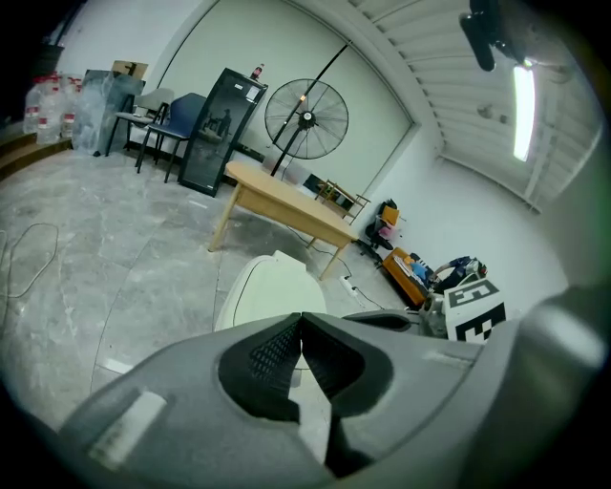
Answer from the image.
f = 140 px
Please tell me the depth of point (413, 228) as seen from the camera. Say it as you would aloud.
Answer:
Two hundred forty-nine centimetres.
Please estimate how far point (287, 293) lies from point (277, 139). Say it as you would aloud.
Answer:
One hundred forty-two centimetres.
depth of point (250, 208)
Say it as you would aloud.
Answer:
Sixty-eight centimetres.
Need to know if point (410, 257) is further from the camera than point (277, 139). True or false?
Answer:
True.
